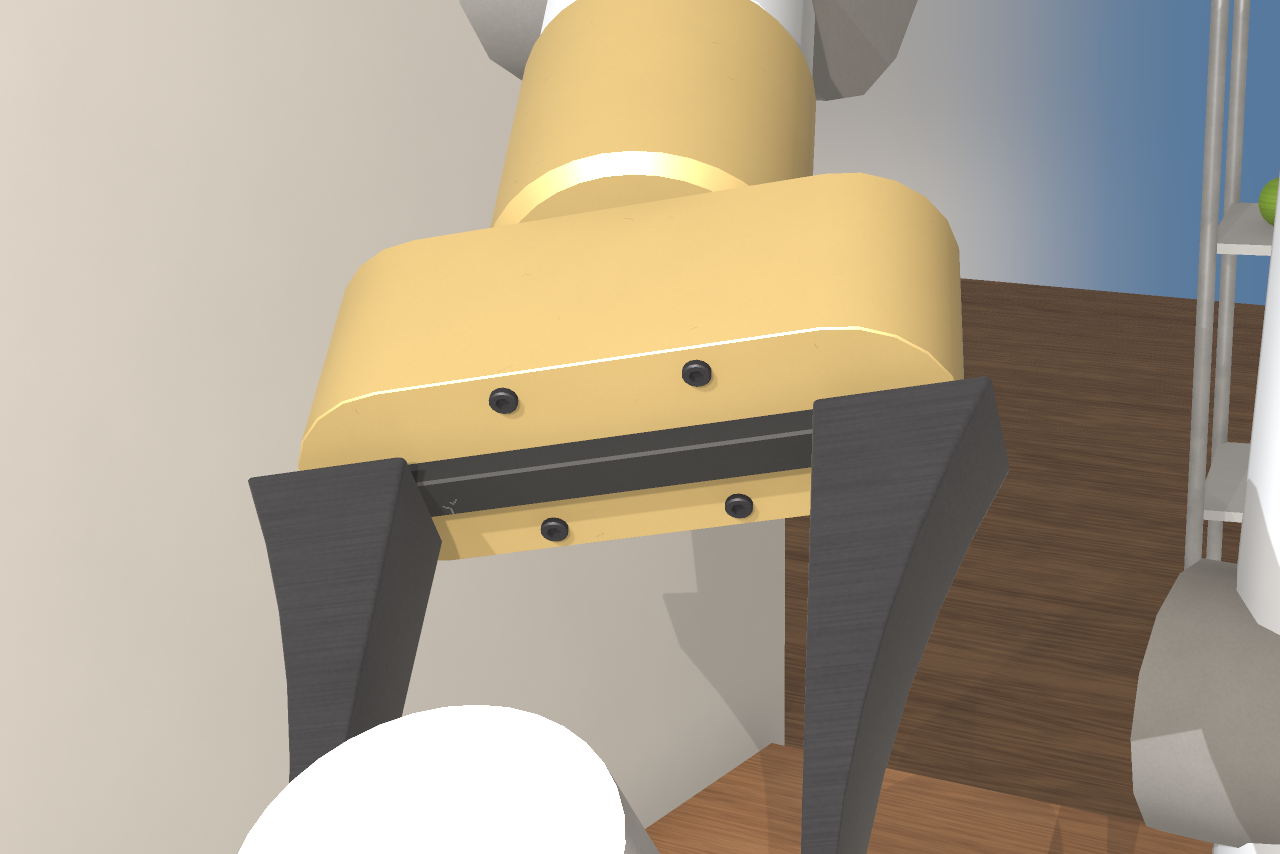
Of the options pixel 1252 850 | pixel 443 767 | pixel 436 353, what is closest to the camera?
pixel 443 767

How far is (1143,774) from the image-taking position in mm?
588

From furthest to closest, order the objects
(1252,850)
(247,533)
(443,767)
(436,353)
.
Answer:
1. (247,533)
2. (1252,850)
3. (436,353)
4. (443,767)

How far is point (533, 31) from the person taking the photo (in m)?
0.512

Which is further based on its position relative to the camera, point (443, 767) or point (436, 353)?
point (436, 353)

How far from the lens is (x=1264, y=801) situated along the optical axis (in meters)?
0.570

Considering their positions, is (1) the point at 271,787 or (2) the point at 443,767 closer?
(2) the point at 443,767

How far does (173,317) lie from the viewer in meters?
0.637

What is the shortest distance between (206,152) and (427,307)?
266 mm

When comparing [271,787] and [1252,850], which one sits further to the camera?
[271,787]

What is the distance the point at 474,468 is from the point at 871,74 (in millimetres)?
174

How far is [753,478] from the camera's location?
387 mm

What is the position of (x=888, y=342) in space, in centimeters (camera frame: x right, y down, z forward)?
(4.1, -1.4, 36.4)

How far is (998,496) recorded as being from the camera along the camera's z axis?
3.685m

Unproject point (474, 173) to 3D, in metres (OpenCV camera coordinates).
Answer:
(-0.056, -0.086, 0.752)

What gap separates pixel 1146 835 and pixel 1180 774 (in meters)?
0.324

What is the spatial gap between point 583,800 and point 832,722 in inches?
2.53

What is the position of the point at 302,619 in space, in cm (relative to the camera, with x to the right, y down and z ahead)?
(-5.5, 3.1, 36.0)

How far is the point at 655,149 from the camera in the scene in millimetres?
399

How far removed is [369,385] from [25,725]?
269 mm

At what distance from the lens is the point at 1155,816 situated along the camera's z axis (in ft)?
1.960

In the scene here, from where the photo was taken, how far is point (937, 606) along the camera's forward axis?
13.79 inches

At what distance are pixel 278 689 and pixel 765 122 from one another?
33.9 cm
